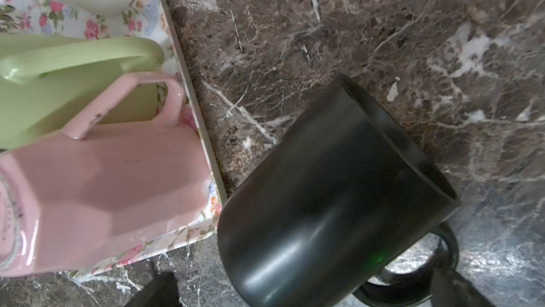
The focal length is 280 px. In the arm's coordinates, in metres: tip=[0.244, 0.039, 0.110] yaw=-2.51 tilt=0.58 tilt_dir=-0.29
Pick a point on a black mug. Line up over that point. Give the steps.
Black mug: pixel (345, 193)
Where the gripper would land: (329, 254)
Gap right in the picture ≈ 0.007 m
Gap up in the picture ≈ 0.025 m
Picture right, in the arm's axes = (cos(yaw), sin(yaw)) = (cos(-2.51), sin(-2.51)) = (-0.807, -0.590)
Picture up, in the arm's axes = (-sin(yaw), cos(yaw)) = (0.590, -0.807)
Move = gap right × picture right + gap up × picture up = 0.007 × (-0.807, -0.590) + 0.025 × (0.590, -0.807) = (0.009, -0.024) m
Goal = tip + move = (0.244, 0.039) + (0.009, -0.024) = (0.253, 0.015) m
Length of the move = √(0.009² + (-0.024)²) = 0.026 m
Lined up already (within 0.02 m)? 0.026 ≥ 0.02, so no
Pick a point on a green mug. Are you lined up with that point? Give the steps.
Green mug: pixel (10, 84)
Where the gripper would land: (329, 254)
Gap right in the picture ≈ -0.180 m
Gap up in the picture ≈ 0.069 m
Picture right, in the arm's axes = (cos(yaw), sin(yaw)) = (cos(-2.51), sin(-2.51)) = (-0.807, -0.590)
Picture up, in the arm's axes = (-sin(yaw), cos(yaw)) = (0.590, -0.807)
Move = gap right × picture right + gap up × picture up = -0.180 × (-0.807, -0.590) + 0.069 × (0.590, -0.807) = (0.186, 0.051) m
Goal = tip + move = (0.244, 0.039) + (0.186, 0.051) = (0.430, 0.090) m
Length of the move = √(0.186² + 0.051²) = 0.193 m
Lined up (within 0.02 m)? 0.193 ≥ 0.02, so no
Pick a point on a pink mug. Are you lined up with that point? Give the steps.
Pink mug: pixel (75, 196)
Where the gripper would land: (329, 254)
Gap right in the picture ≈ -0.121 m
Gap up in the picture ≈ 0.016 m
Picture right, in the arm's axes = (cos(yaw), sin(yaw)) = (cos(-2.51), sin(-2.51)) = (-0.807, -0.590)
Picture up, in the arm's axes = (-sin(yaw), cos(yaw)) = (0.590, -0.807)
Move = gap right × picture right + gap up × picture up = -0.121 × (-0.807, -0.590) + 0.016 × (0.590, -0.807) = (0.107, 0.058) m
Goal = tip + move = (0.244, 0.039) + (0.107, 0.058) = (0.351, 0.097) m
Length of the move = √(0.107² + 0.058²) = 0.122 m
Lined up (within 0.02 m)? 0.122 ≥ 0.02, so no
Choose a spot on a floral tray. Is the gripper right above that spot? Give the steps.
Floral tray: pixel (27, 14)
Where the gripper would land: (329, 254)
Gap right in the picture ≈ -0.368 m
Gap up in the picture ≈ 0.159 m
Picture right, in the arm's axes = (cos(yaw), sin(yaw)) = (cos(-2.51), sin(-2.51)) = (-0.807, -0.590)
Picture up, in the arm's axes = (-sin(yaw), cos(yaw)) = (0.590, -0.807)
Move = gap right × picture right + gap up × picture up = -0.368 × (-0.807, -0.590) + 0.159 × (0.590, -0.807) = (0.391, 0.089) m
Goal = tip + move = (0.244, 0.039) + (0.391, 0.089) = (0.635, 0.128) m
Length of the move = √(0.391² + 0.089²) = 0.401 m
Lined up (within 0.02 m)? 0.401 ≥ 0.02, so no
